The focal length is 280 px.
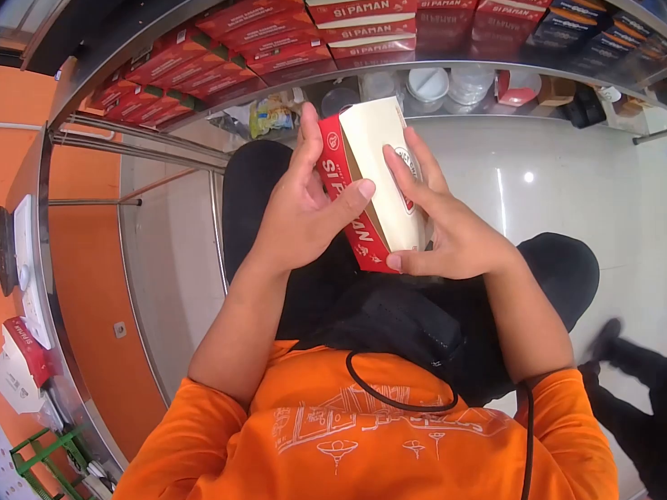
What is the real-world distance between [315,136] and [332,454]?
26.8cm

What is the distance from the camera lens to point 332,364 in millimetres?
313

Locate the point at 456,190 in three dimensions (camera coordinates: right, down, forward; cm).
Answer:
(48.2, -23.7, 100.9)

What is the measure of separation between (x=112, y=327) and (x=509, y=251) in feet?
5.792

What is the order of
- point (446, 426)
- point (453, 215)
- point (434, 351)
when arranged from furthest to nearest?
point (434, 351)
point (453, 215)
point (446, 426)

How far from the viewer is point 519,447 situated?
0.153 m

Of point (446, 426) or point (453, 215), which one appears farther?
point (453, 215)

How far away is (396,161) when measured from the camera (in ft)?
0.818

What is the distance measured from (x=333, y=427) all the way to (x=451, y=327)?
0.222 meters

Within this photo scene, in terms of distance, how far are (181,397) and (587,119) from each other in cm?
139.5

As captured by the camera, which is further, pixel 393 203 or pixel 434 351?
pixel 434 351

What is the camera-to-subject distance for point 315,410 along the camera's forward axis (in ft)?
0.701

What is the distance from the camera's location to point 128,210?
128.0cm

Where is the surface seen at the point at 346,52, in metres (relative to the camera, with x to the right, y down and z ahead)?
(0.019, -0.409, 0.471)

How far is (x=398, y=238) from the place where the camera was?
273 millimetres

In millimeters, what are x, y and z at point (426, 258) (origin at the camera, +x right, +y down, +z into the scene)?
(89, 8, 258)

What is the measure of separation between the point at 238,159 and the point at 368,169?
34.9cm

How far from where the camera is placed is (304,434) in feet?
0.608

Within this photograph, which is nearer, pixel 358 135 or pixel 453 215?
pixel 358 135

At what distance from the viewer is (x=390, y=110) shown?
0.269 metres

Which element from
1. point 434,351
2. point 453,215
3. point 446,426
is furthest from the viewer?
point 434,351

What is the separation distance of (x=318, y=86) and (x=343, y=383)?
911 mm

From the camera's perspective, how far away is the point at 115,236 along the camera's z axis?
114.2cm
